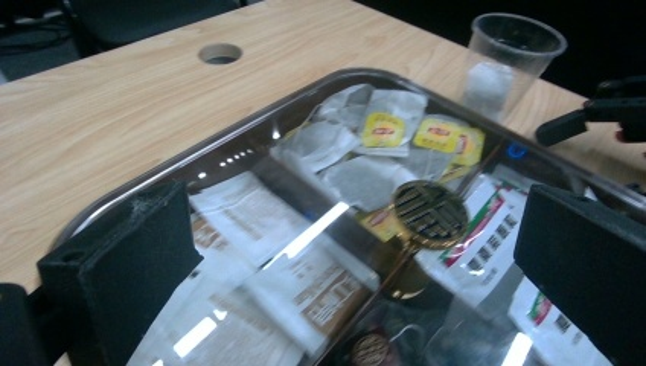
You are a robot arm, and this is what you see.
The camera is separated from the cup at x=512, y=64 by 250 mm.
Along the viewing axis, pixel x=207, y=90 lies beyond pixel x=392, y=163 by 114 mm.
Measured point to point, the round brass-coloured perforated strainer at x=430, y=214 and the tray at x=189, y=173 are 135 mm apart.
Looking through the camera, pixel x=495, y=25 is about 276 mm away.
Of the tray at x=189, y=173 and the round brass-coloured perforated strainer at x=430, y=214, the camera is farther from the tray.
